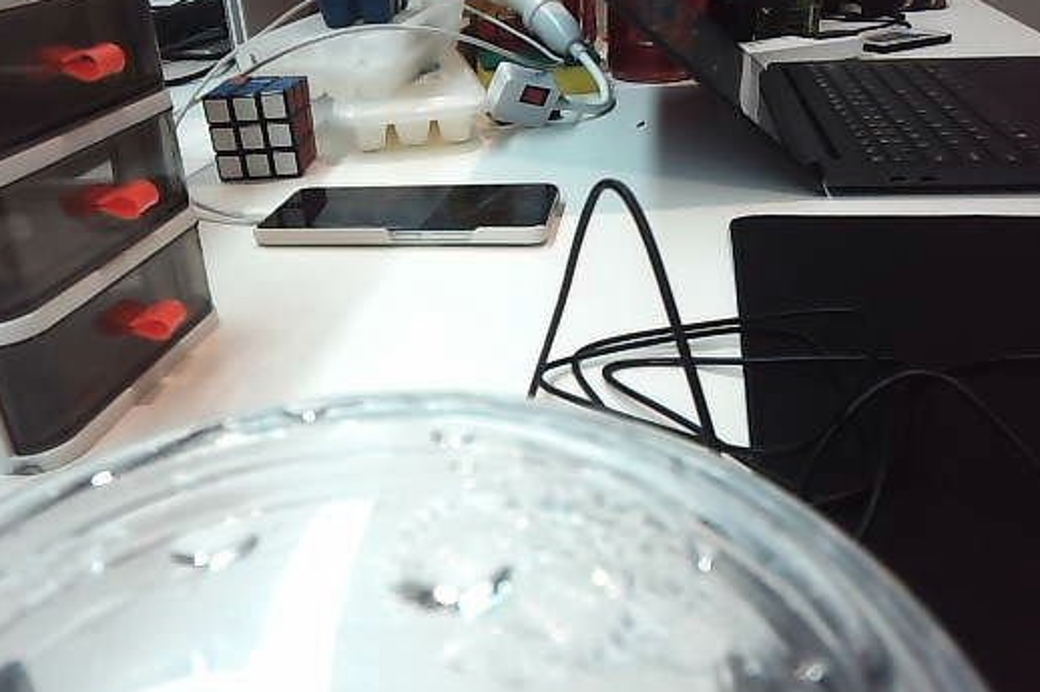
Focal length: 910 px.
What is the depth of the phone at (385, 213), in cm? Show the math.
Real size ≈ 16.6 cm
Edges: (272, 213), (561, 213)
Size in the image = 561 - 272 = 289 px
Depth = focal length · real size / size in the image = 910 · 16.6 / 289 = 52.3 cm
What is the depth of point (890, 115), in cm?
59.4
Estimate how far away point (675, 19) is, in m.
0.589
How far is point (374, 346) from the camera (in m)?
0.387
